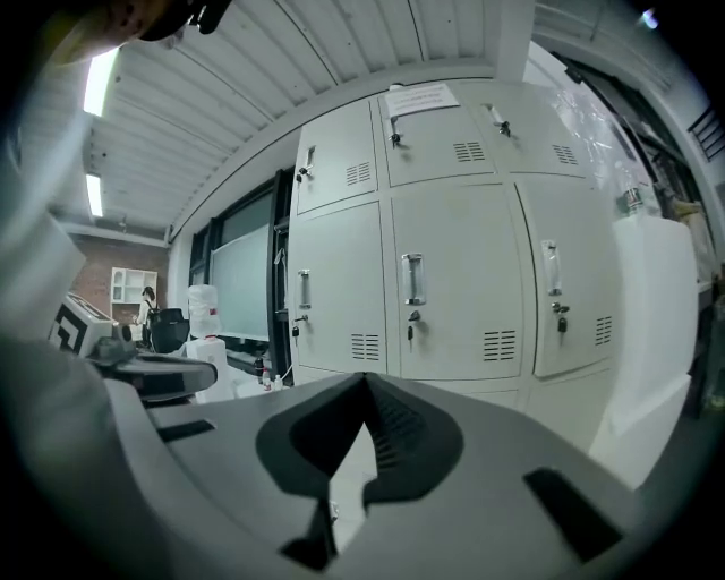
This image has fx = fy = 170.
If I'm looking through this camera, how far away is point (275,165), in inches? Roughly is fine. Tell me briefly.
In this image, the depth of point (275,165) is roughly 61 in.

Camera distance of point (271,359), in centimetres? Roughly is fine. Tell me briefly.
The range from the camera to point (271,359) is 142 cm.

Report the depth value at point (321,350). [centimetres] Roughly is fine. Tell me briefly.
The distance from the camera to point (321,350) is 43 cm.

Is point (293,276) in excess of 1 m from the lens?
nope

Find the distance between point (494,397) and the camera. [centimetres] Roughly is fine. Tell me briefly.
From the viewpoint of this photo, point (494,397) is 28 cm away.

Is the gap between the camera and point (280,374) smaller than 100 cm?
nope

